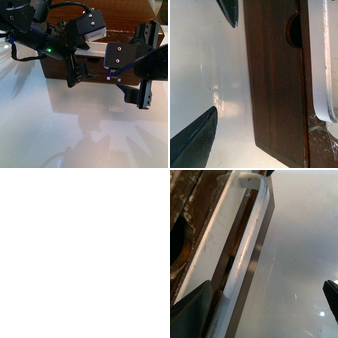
- How much up-down offset separates the half-round notch at pixel [294, 31] from the TCP's approach line in the tool frame? (Unit: inches) Positive means down.
= -1.1
- Horizontal alignment with the half-round notch at pixel [294, 31] requires moving which way, left or right?
= right
- From the fingertips, how far forward (along the gripper axis) is the half-round notch at pixel [294, 31]? (Unit: inches)
= 3.9
